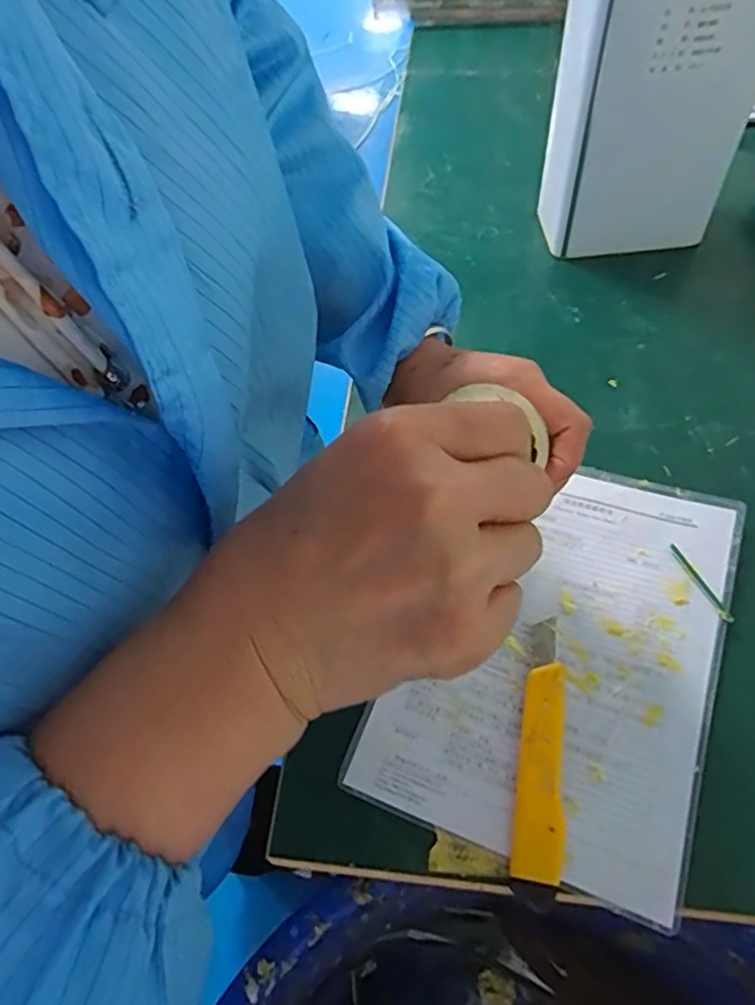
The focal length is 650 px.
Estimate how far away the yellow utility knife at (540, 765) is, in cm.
43.0
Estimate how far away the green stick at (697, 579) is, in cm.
48.5
